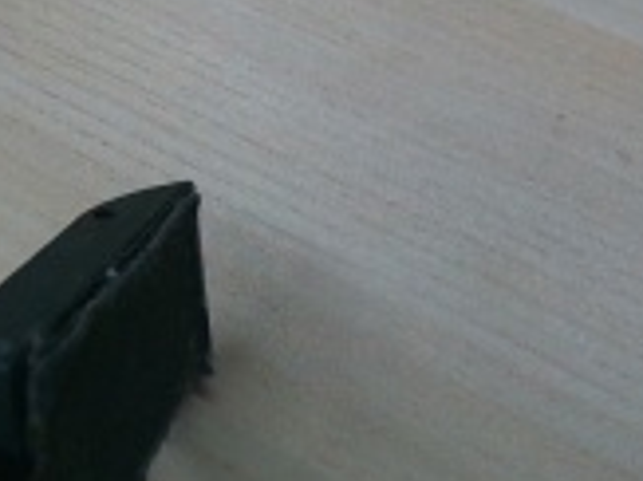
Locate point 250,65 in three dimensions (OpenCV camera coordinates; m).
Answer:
(-0.010, -0.025, 0.125)

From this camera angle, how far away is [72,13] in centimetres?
13.3

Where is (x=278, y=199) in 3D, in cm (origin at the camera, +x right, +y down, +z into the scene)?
(-0.5, -0.6, 11.5)

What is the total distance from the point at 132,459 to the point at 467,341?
0.043m

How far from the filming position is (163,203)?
3.38 inches

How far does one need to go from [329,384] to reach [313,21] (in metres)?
0.054

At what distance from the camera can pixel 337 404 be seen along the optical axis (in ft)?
0.341

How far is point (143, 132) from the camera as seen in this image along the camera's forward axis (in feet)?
0.403

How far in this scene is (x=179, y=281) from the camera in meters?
0.087

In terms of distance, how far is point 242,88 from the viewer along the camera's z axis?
0.405 feet

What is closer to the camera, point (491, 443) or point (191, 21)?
point (491, 443)

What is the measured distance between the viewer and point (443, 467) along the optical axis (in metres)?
0.099

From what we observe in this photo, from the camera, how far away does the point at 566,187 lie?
11.1 cm

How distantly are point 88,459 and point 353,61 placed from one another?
71mm

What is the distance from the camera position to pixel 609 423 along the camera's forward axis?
0.322ft

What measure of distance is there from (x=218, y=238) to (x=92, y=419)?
4.6 cm

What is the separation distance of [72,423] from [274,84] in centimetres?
6.6

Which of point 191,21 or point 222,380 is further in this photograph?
point 191,21

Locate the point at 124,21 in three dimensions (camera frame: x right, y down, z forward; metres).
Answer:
(-0.029, -0.033, 0.132)

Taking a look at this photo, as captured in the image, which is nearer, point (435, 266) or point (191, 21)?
point (435, 266)
